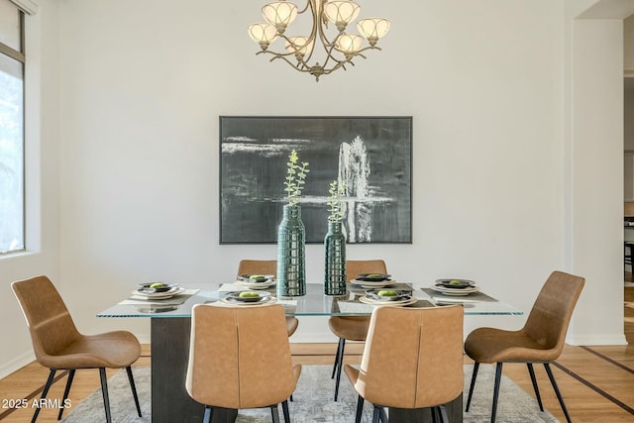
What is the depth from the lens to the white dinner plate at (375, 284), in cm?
293.5
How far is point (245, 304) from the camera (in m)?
2.37
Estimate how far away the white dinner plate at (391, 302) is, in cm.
238.1
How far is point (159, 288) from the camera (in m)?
2.69
